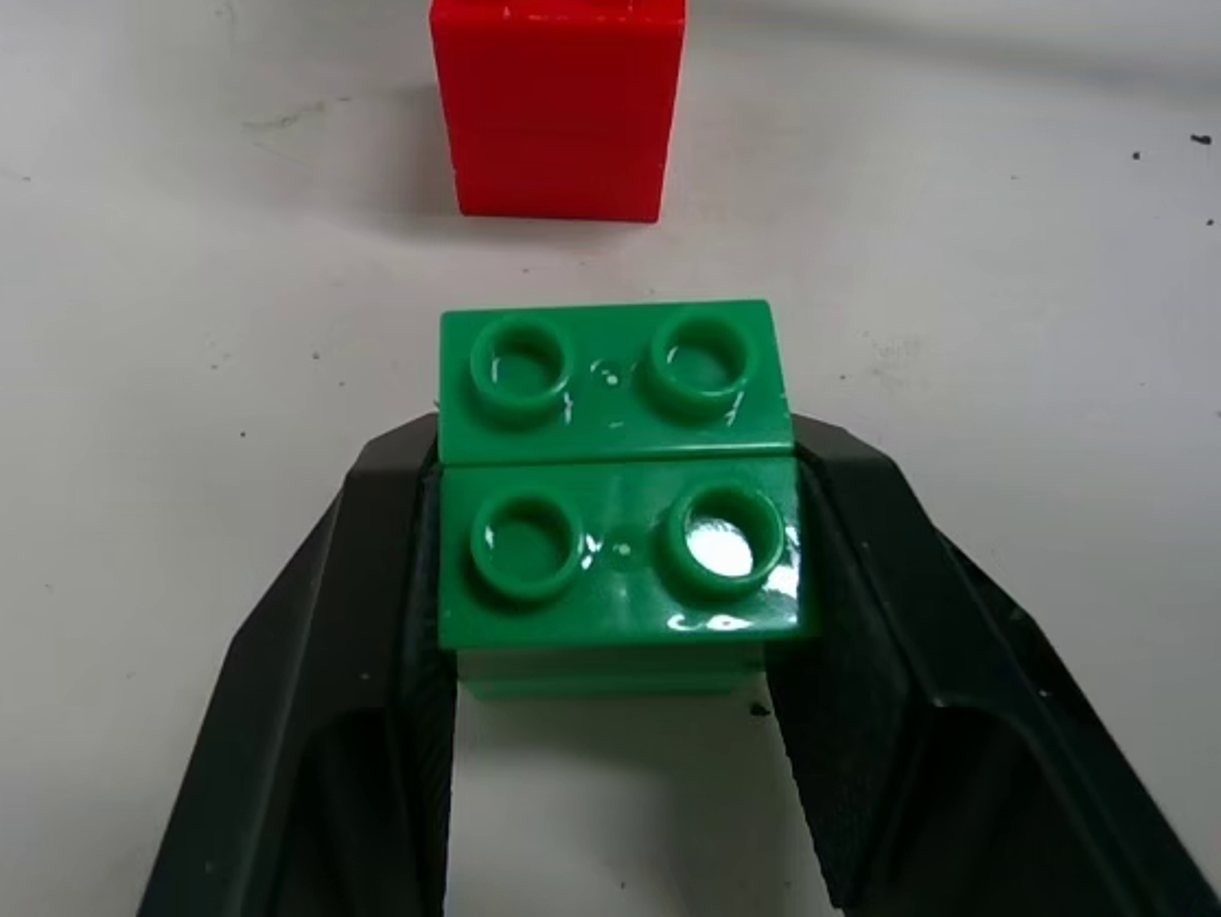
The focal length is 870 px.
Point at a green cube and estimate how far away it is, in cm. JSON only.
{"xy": [640, 381], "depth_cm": 8.2}
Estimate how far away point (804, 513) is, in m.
0.076
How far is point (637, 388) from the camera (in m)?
0.081
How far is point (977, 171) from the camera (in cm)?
12.4
